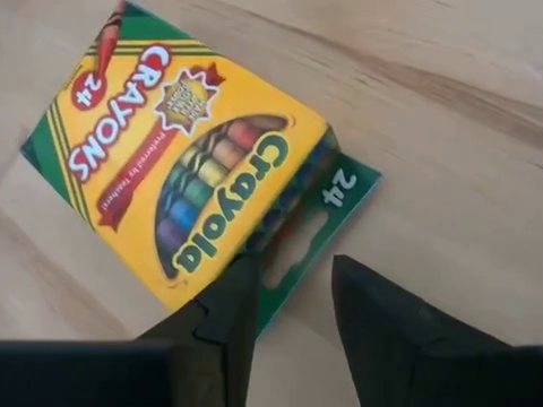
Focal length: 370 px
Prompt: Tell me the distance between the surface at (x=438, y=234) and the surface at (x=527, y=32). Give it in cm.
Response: About 7.0 centimetres, straight-line.

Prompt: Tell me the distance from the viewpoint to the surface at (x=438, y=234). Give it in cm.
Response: That's 11.3 centimetres.

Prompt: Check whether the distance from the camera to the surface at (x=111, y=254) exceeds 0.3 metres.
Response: no

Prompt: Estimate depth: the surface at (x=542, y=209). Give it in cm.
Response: It's about 10.6 centimetres away.

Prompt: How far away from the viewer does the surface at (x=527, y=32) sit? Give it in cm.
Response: Its depth is about 11.5 centimetres.

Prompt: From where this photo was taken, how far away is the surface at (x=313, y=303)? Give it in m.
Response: 0.122 metres or so.

